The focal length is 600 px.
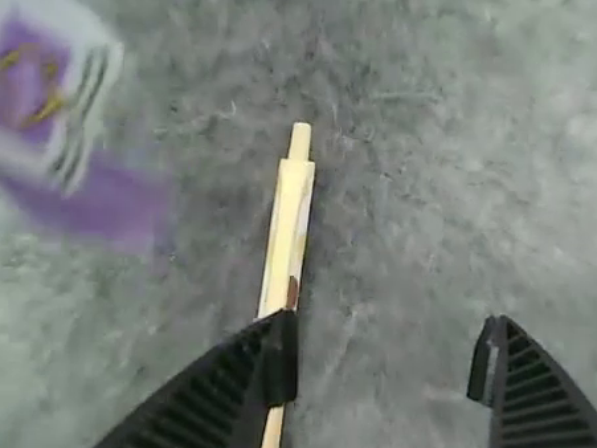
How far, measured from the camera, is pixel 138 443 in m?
0.09

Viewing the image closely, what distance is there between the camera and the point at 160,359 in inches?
7.08

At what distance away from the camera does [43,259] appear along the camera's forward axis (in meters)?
0.19

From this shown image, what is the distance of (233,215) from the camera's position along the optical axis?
0.606 ft

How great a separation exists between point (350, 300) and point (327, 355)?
1.7cm

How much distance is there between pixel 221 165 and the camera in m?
0.19

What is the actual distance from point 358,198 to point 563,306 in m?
0.07

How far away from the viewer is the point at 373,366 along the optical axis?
0.17 meters

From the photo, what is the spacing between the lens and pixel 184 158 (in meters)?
0.19

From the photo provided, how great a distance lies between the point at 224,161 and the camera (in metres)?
0.19

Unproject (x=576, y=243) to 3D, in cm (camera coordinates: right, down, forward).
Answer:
(8.1, 0.6, 16.8)

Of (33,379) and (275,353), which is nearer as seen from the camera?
(275,353)

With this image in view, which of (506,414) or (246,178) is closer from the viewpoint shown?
(506,414)

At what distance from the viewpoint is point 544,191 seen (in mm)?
172

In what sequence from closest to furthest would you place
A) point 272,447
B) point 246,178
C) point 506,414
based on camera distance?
point 506,414
point 272,447
point 246,178

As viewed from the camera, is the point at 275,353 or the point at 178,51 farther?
the point at 178,51

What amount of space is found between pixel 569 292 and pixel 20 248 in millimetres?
166

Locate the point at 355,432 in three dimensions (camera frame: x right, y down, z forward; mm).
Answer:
(16, 59, 168)

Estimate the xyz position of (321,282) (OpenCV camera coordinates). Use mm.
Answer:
(7, 18, 177)

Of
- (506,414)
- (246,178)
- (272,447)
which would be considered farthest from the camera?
(246,178)

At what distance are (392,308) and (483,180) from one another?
4.7cm

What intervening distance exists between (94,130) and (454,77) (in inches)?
4.52

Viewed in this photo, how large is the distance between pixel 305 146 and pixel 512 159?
0.06 meters
